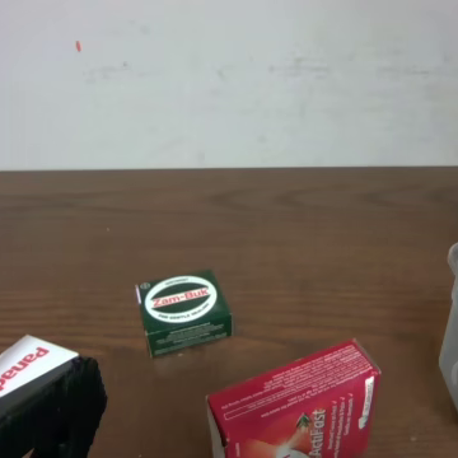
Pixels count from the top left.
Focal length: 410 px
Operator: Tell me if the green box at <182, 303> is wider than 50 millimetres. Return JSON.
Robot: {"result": true}
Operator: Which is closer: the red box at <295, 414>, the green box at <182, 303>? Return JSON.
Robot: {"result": "red box"}
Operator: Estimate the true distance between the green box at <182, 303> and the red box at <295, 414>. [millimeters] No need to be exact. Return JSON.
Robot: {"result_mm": 156}
